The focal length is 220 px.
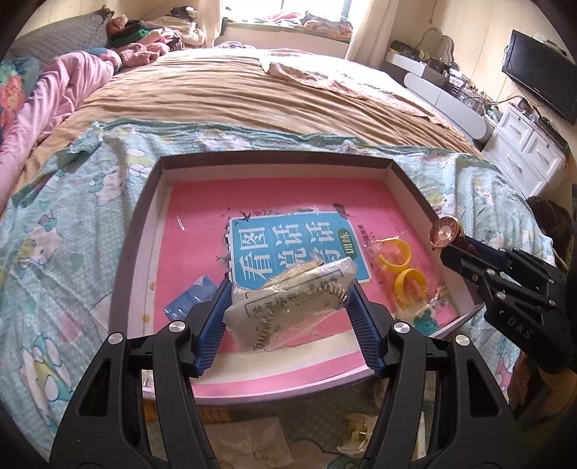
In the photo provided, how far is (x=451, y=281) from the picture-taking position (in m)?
0.19

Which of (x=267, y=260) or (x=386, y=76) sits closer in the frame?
(x=267, y=260)

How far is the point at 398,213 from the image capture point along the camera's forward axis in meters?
0.26

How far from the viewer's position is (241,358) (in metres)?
0.14

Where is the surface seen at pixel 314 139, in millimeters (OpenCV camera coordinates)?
(44, -150, 342)

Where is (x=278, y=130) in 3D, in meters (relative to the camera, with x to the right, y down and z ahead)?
(-0.016, -0.172, 0.356)

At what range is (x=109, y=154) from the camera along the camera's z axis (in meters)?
0.27

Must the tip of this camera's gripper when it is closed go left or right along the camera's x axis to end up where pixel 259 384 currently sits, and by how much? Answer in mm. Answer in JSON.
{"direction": "left", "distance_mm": 19}

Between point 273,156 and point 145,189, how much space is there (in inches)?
5.67

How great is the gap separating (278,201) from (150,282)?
15.3 cm

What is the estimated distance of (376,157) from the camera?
27.5cm

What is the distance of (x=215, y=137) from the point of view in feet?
1.01

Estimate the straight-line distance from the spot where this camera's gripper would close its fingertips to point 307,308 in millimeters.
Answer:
30

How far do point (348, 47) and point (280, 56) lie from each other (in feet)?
5.29

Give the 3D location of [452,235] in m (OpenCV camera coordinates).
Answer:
(0.136, 0.004, 0.146)

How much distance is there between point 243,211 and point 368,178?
0.18 metres

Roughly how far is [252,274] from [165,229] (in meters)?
0.10

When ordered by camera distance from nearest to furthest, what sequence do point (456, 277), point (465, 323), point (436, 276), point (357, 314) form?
point (357, 314)
point (465, 323)
point (456, 277)
point (436, 276)

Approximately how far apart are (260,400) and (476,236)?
360 mm

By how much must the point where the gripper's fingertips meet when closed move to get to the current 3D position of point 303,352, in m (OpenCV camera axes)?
(0.011, 0.054, 0.014)

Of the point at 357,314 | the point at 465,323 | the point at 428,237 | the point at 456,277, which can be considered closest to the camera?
the point at 357,314

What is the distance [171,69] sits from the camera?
2.123 ft

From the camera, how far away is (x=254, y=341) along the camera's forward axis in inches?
3.97

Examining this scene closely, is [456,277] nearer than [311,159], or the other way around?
[456,277]

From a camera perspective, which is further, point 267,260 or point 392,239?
point 392,239

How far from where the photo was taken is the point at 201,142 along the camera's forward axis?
29.3cm

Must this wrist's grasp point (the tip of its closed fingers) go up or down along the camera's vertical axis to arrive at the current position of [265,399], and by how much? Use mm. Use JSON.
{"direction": "down", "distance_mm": 57}
